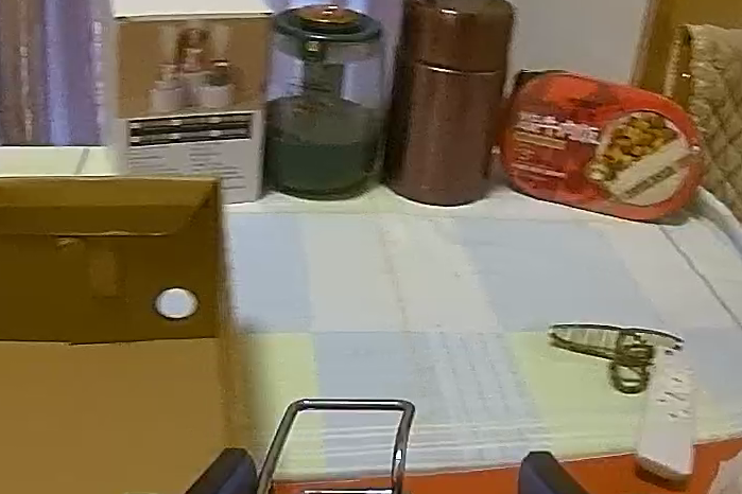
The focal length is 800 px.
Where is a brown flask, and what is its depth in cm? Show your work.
Pixel: (454, 33)
Endpoints: (392, 88), (500, 103)
Apparent span = sqrt((500 - 392)^2 + (103 - 88)^2) = 109 px
True span: about 10.2 cm
Distance from the camera = focal length * true span / apparent span = 800 * 10.2 / 109 = 74.9 cm
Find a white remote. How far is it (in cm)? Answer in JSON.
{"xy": [667, 421], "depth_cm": 50.8}
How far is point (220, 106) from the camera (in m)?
0.657
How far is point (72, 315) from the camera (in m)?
0.511
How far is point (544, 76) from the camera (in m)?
0.763
